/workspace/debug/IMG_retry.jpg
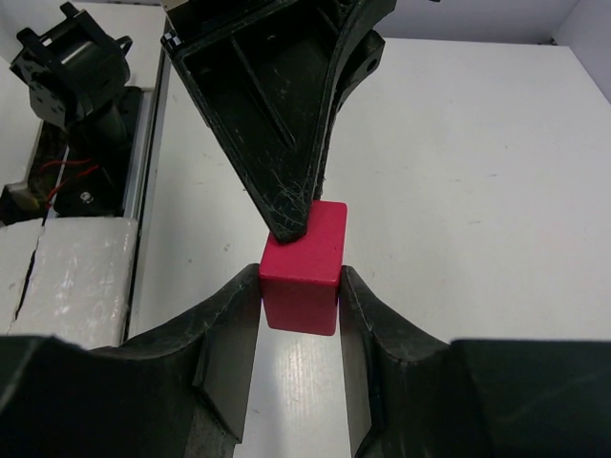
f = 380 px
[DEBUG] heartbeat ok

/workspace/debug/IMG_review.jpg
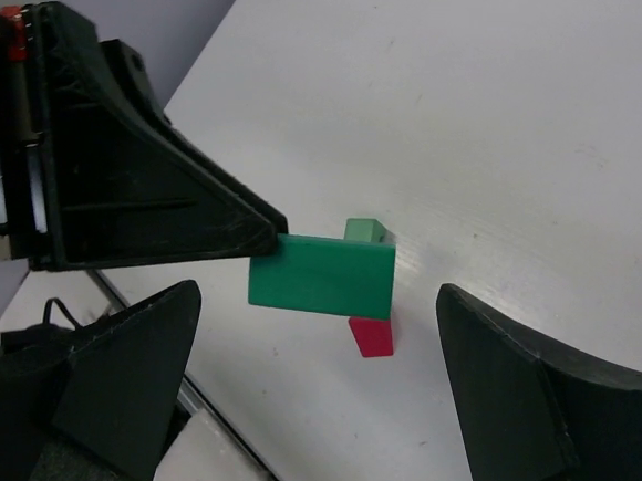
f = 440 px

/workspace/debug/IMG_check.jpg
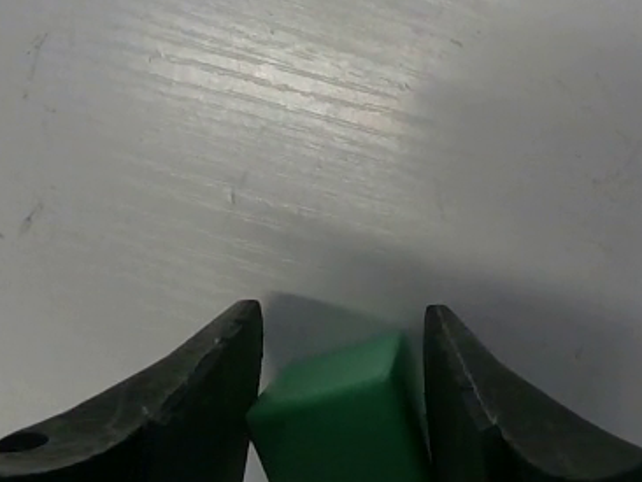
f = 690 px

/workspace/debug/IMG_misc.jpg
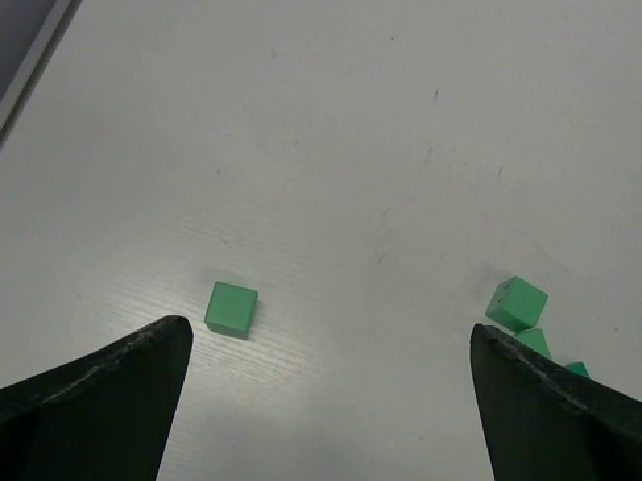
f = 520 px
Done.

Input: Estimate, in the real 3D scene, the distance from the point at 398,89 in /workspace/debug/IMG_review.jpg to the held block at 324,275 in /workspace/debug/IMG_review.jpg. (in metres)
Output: 0.341 meters
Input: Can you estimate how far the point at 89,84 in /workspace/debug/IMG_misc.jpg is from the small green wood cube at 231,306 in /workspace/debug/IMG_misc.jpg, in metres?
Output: 0.209 meters
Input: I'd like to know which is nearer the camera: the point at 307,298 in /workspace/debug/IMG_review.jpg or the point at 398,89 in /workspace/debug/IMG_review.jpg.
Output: The point at 307,298 in /workspace/debug/IMG_review.jpg
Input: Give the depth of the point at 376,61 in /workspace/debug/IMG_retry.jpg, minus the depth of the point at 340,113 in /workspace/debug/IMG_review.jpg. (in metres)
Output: -0.288 meters
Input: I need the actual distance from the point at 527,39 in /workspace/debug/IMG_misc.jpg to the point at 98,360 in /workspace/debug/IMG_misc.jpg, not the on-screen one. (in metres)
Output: 0.488 meters
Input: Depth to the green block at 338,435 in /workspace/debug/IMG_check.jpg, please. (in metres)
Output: 0.125 meters
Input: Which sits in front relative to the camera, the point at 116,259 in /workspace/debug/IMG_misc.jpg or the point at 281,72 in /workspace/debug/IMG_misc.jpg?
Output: The point at 116,259 in /workspace/debug/IMG_misc.jpg
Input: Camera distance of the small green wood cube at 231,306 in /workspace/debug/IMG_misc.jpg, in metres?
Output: 0.344 meters
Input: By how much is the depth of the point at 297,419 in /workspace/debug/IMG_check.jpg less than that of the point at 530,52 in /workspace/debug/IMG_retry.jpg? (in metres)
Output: 0.535 meters
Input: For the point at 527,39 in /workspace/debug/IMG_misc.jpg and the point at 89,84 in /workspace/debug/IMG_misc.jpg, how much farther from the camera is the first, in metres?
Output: 0.070 meters
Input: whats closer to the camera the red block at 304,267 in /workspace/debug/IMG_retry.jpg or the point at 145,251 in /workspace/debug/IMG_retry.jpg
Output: The red block at 304,267 in /workspace/debug/IMG_retry.jpg
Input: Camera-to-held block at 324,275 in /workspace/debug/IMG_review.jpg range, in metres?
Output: 0.179 meters
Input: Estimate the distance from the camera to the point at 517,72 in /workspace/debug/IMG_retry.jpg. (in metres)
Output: 0.623 meters
